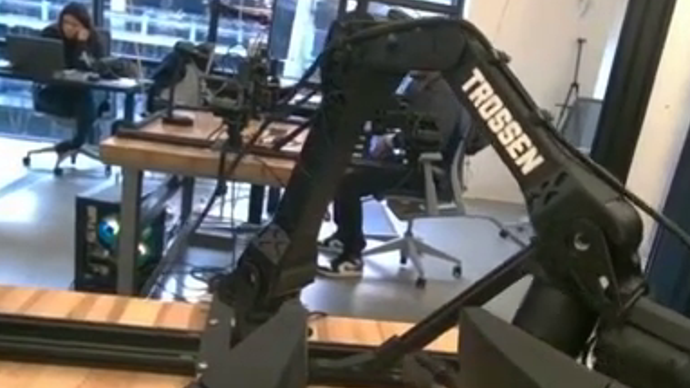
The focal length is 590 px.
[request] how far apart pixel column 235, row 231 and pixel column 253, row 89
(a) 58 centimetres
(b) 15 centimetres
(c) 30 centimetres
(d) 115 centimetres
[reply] (d)
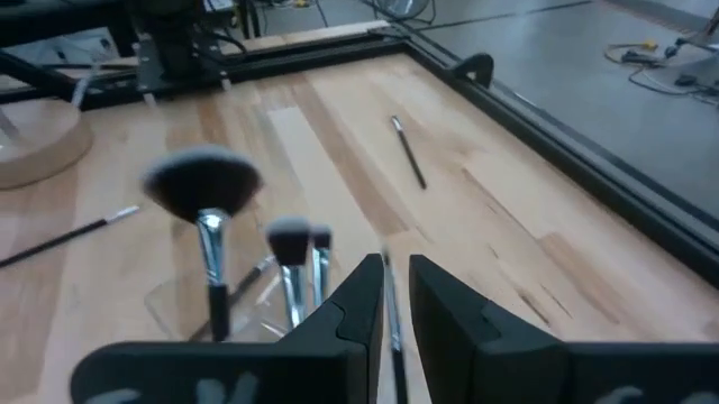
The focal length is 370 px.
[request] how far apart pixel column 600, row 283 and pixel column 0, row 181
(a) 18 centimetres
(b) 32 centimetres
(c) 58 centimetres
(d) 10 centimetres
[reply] (c)
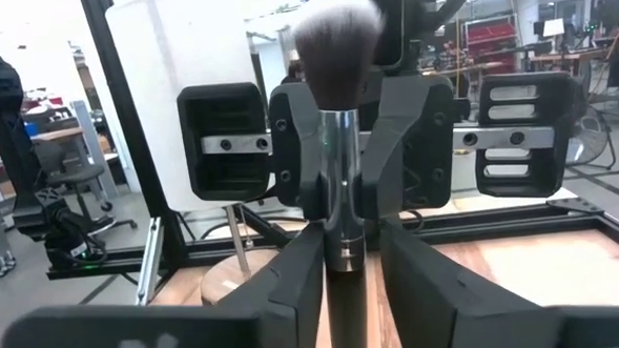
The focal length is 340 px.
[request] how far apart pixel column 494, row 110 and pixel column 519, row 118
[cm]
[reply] 1 centimetre
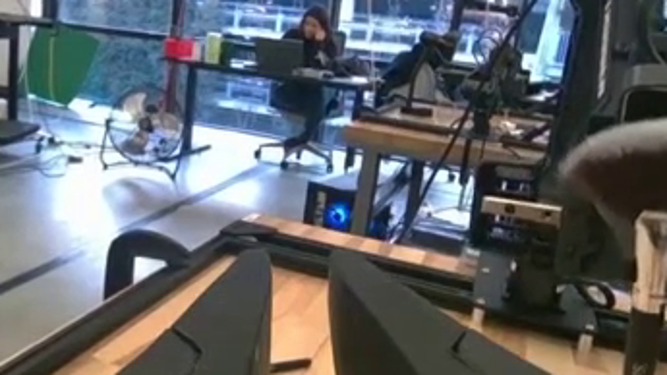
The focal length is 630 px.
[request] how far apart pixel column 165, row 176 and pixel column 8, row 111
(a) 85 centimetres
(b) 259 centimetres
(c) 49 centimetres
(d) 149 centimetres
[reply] (d)
